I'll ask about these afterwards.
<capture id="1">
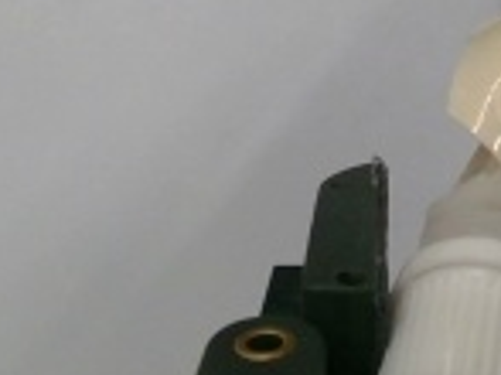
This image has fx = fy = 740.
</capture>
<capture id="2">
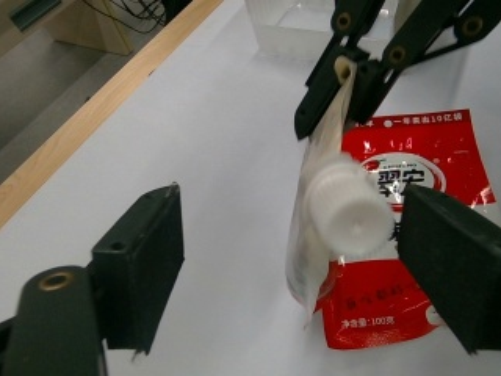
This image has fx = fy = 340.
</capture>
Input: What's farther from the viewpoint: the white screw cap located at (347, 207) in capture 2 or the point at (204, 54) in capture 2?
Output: The farther one is the point at (204, 54) in capture 2.
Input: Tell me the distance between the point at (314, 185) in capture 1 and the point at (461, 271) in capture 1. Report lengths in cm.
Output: Best guess: 22.5 cm.
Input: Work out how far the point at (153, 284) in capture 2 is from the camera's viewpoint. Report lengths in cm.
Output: The point at (153, 284) in capture 2 sits about 8.0 cm away.
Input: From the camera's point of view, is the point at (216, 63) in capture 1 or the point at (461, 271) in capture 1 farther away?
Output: The point at (216, 63) in capture 1.
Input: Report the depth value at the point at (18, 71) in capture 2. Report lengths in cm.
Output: The camera is 176.9 cm from the point at (18, 71) in capture 2.
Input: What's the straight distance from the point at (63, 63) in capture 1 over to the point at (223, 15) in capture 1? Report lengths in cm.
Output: Just about 8.2 cm.
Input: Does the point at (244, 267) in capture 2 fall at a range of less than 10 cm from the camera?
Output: no
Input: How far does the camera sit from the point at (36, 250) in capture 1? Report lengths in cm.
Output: About 32.3 cm from the camera.
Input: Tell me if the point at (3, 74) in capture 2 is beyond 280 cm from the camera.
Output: no
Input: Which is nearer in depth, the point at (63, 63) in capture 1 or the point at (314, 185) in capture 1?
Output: The point at (314, 185) in capture 1 is closer to the camera.
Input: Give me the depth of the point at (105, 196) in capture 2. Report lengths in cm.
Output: Maybe 38.3 cm.
